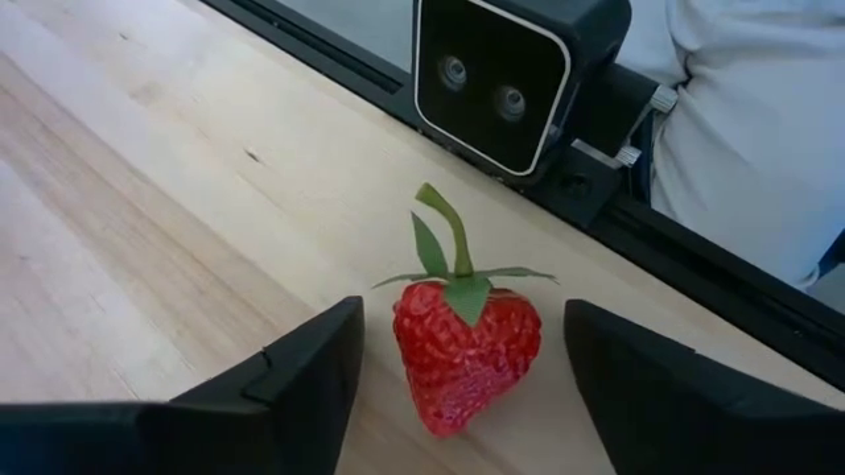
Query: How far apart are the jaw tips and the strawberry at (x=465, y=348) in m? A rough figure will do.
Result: 0.03 m
